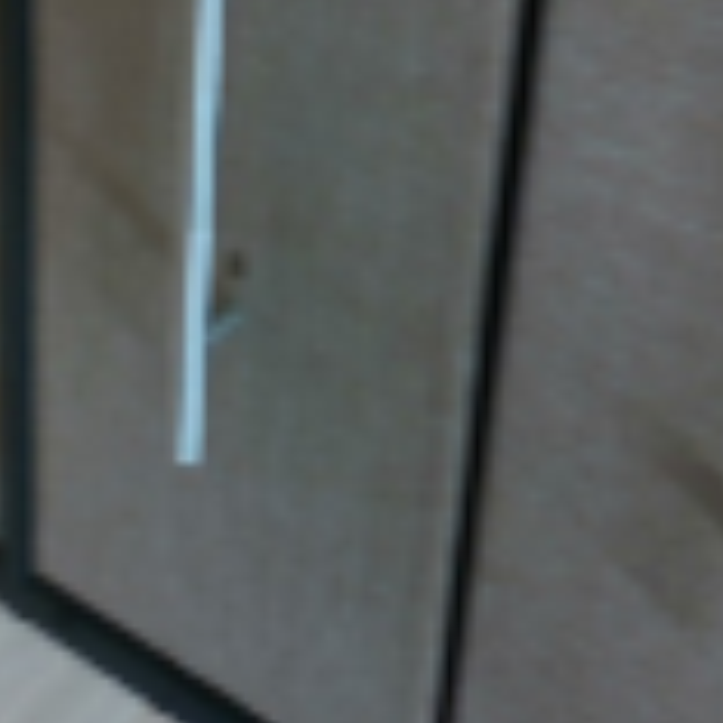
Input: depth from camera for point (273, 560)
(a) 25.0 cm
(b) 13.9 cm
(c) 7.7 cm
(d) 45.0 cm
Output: (d) 45.0 cm
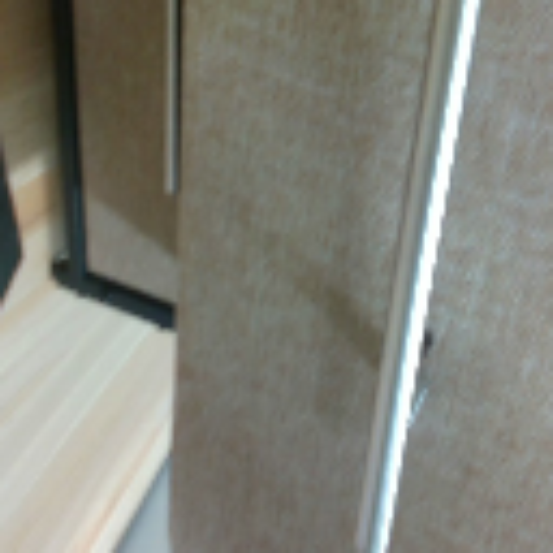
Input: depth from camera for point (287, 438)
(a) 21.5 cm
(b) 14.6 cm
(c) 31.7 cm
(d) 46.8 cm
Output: (a) 21.5 cm
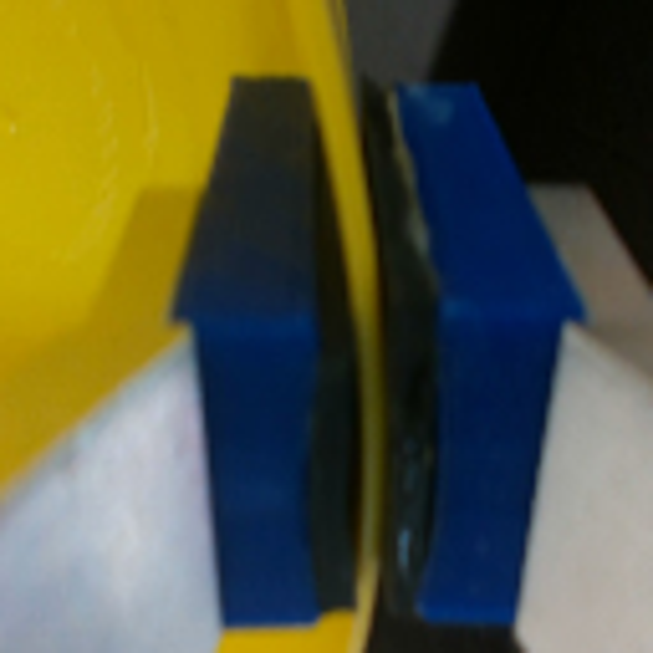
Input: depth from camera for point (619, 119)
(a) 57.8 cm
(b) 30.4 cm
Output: (b) 30.4 cm
